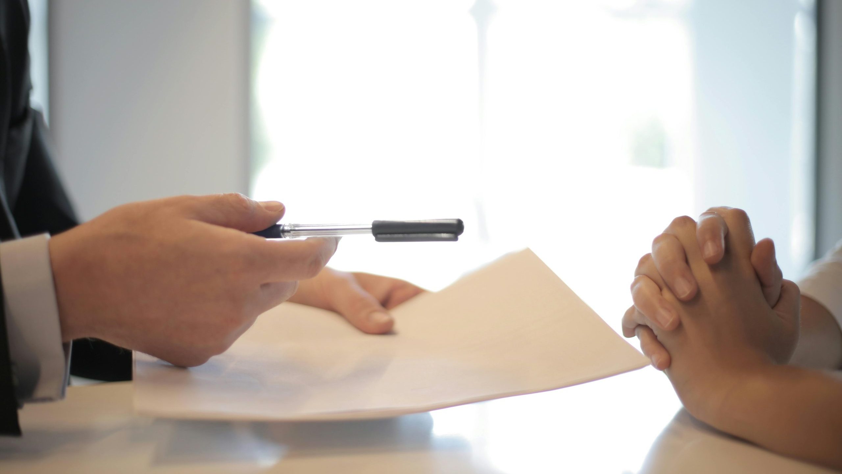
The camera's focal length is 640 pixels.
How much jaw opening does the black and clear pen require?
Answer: about 1.0 cm
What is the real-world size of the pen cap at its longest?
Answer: about 5.2 cm
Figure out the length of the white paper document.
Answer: about 27.8 cm
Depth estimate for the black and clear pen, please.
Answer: about 36.1 cm
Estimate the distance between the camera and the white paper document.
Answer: about 38.1 cm
